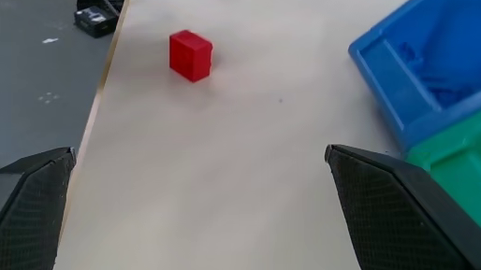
| grip width for the red block | 3.6 cm |
| sensor-to-red block distance | 29.1 cm |
| lens-to-blue bin distance | 28.0 cm |
